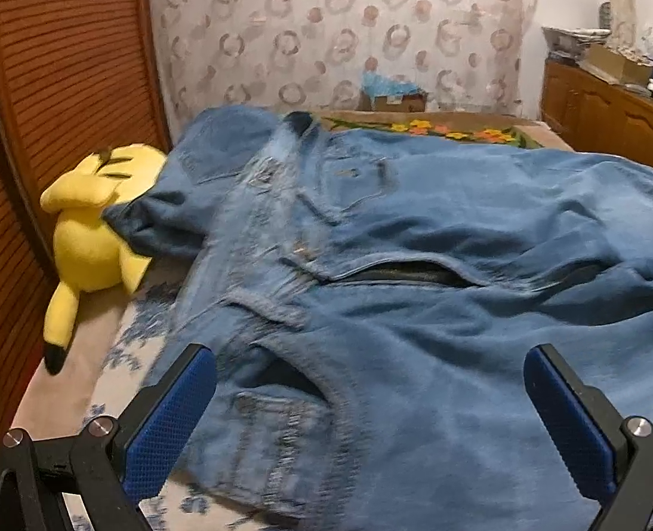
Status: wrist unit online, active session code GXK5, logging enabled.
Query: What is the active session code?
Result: GXK5
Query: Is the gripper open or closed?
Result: The gripper is open, with its two jaws wide apart.
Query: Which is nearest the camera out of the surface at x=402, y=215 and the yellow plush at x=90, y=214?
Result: the surface at x=402, y=215
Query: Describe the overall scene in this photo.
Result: A blue denim garment is spread out in front of a two-jawed gripper with blue pads. A yellow plush toy leans at the left beside a brown slatted panel. In the background are a patterned curtain and a wooden cabinet with things piled on top.
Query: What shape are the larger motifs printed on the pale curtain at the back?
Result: Rings
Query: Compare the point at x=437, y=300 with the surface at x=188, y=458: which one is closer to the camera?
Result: the surface at x=188, y=458
